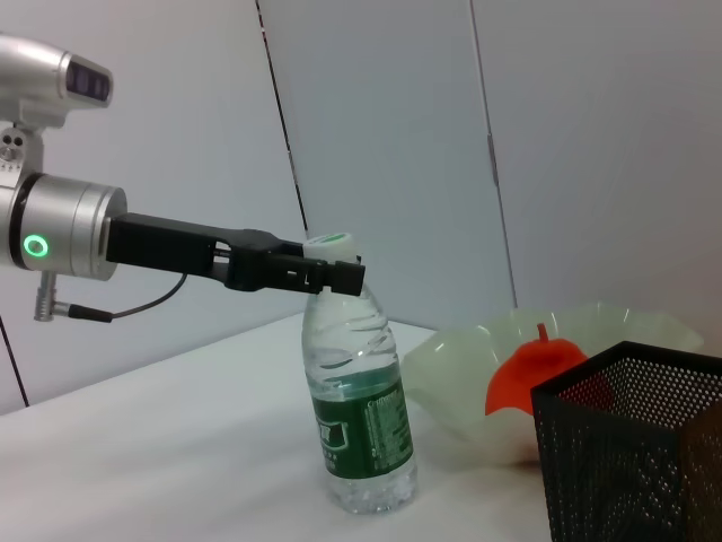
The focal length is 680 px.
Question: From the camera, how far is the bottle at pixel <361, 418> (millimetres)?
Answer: 419 millimetres

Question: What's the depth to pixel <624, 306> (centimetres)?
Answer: 55.4 centimetres

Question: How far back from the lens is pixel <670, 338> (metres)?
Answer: 0.498 metres

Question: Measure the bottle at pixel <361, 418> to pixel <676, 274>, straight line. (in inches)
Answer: 10.3 inches

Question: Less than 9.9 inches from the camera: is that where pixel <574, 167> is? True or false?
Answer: false

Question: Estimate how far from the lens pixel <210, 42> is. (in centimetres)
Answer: 87.1 centimetres

